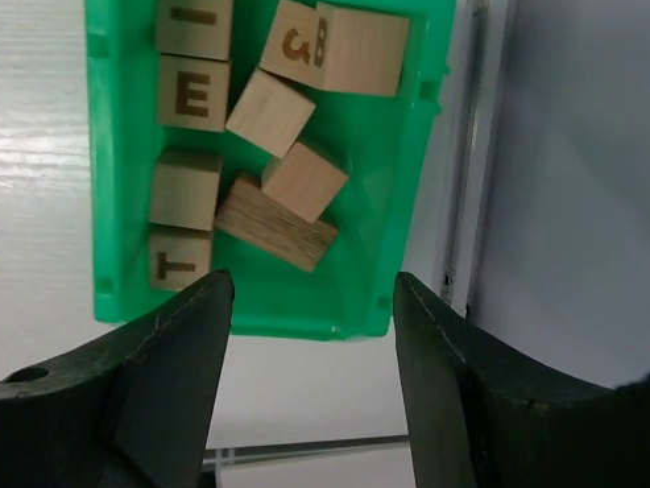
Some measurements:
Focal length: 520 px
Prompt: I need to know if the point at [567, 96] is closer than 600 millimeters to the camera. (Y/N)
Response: Y

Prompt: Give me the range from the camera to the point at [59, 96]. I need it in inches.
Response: About 9.4 inches from the camera.

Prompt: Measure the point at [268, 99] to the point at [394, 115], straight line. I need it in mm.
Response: Around 57 millimeters, point to point.

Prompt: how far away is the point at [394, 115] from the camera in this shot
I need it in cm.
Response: 20.0 centimeters, roughly.

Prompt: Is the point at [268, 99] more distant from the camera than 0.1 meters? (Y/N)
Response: Y

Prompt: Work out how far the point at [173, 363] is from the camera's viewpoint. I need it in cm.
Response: Close to 9.6 centimeters.

